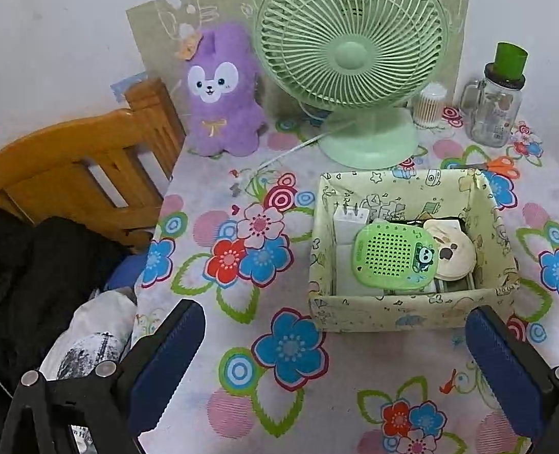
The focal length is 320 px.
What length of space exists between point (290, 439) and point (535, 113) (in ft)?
2.640

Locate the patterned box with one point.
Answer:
(407, 316)

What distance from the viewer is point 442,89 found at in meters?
0.456

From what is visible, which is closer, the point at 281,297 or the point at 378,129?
the point at 281,297

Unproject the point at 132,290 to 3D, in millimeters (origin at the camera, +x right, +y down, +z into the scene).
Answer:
(-345, 147, 664)

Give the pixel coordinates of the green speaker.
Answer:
[394,257]

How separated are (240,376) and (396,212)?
26.8 centimetres

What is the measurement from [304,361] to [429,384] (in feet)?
0.455

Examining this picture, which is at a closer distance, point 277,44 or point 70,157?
point 277,44

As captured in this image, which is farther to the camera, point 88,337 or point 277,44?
point 88,337

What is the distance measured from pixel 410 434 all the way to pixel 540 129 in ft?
2.480

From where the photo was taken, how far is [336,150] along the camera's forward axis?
0.488m

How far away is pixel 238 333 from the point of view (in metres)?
0.355

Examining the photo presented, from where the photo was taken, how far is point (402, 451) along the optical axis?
0.788ft

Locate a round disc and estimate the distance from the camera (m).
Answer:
[455,252], 0.312 m

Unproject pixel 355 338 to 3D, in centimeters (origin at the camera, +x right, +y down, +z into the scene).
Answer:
(8.1, 12.4, 32.4)

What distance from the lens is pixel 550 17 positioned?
12.99 inches

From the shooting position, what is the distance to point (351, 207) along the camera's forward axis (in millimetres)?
364

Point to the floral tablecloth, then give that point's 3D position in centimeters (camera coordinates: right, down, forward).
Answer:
(279, 429), at (-0.9, 21.2, 28.2)

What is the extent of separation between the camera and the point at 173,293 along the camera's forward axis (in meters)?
0.404

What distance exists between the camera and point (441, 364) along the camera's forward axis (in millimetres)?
283
